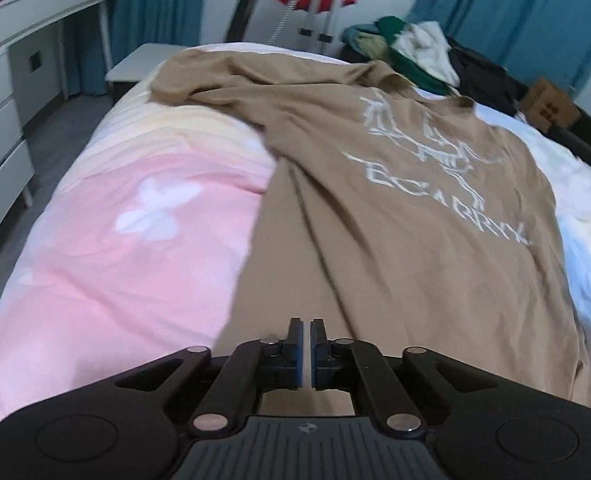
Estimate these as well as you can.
Operator: Find the distance between the surface at 450,266 and the camera. In mm, please.
Robot: 290 millimeters, roughly.
Operator: Guess how far the surface at 280,130 is from the lens. In mm, please.
Robot: Its depth is about 342 millimeters.
Operator: which one closer to camera, the shirt at 394,249 or the surface at 456,231?
Robot: The shirt at 394,249 sits closer.
